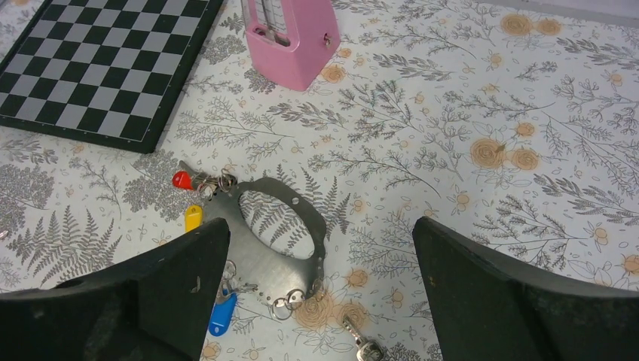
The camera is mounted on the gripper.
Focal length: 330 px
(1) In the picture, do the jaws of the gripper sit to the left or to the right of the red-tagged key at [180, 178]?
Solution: right
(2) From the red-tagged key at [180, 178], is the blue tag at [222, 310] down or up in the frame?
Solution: down
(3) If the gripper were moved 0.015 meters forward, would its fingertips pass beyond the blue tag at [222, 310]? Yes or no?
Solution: no
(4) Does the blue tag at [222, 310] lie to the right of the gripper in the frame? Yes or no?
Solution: no
